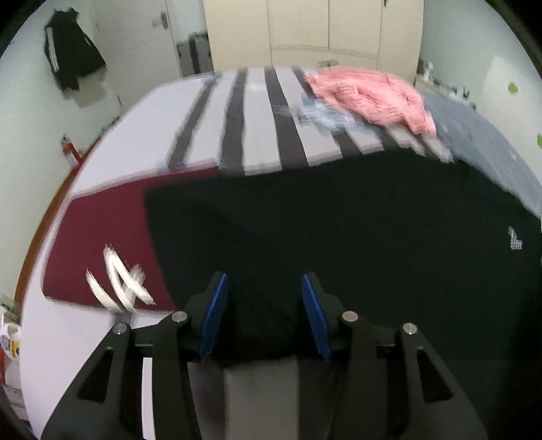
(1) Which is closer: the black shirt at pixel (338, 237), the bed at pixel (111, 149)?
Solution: The black shirt, I think.
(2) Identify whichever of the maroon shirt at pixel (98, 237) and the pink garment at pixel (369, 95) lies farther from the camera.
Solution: The farther one is the pink garment.
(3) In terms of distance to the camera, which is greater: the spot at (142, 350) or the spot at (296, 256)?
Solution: It's the spot at (296, 256).
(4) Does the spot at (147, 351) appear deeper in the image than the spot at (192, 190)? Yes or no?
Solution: No.
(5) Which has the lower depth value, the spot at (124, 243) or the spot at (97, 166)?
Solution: Closer: the spot at (124, 243)
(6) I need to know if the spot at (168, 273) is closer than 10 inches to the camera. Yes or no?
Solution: Yes.
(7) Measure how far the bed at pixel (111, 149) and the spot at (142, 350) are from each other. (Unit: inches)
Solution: Around 19.7 inches.
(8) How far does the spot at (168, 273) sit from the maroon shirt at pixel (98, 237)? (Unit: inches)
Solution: 4.2 inches
